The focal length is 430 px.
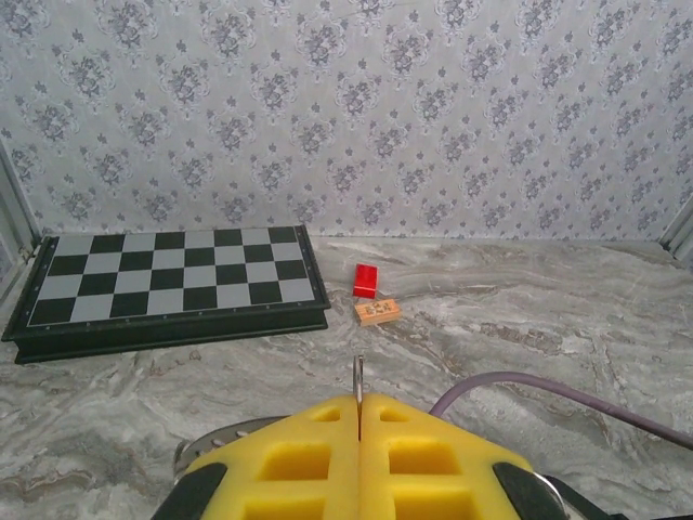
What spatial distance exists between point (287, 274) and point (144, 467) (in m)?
0.275

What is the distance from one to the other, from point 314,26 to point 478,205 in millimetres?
407

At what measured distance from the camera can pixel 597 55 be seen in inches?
24.56

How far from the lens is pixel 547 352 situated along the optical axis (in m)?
0.588

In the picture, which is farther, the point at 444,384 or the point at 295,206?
the point at 295,206

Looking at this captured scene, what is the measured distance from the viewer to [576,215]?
81.8 centimetres

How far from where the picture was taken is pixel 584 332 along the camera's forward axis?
0.630 meters

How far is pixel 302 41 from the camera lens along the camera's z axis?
21.61 inches

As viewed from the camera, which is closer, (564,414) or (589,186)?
(564,414)

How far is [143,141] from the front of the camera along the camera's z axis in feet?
1.954

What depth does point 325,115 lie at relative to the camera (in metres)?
0.616

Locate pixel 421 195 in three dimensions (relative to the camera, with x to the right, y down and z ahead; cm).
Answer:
(12.0, -11.2, 73.0)

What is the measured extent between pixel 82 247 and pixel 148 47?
0.896 feet

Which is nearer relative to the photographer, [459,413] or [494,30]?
[459,413]

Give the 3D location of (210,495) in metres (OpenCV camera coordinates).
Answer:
(-0.019, 0.031, 0.056)

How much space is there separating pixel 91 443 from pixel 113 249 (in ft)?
0.844

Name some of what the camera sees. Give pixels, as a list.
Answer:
- thin round grey metal keyring (357, 379)

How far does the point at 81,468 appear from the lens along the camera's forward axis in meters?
0.394
